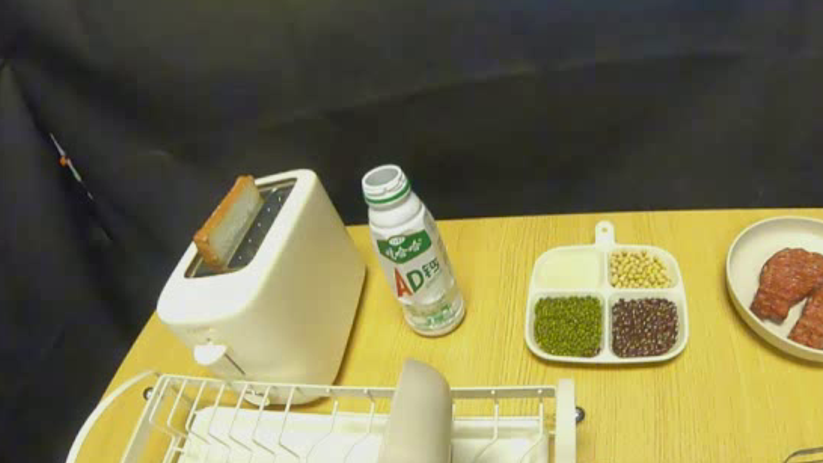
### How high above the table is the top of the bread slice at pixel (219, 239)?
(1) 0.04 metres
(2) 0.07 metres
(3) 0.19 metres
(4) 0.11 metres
3

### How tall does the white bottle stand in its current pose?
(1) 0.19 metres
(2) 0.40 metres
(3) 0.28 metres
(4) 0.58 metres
1

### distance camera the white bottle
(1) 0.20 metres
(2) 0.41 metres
2

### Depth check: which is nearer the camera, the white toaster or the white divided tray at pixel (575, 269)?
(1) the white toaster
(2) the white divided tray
1

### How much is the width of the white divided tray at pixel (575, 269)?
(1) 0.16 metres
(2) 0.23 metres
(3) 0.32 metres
1

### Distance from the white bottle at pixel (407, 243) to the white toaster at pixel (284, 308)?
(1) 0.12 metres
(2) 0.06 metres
1

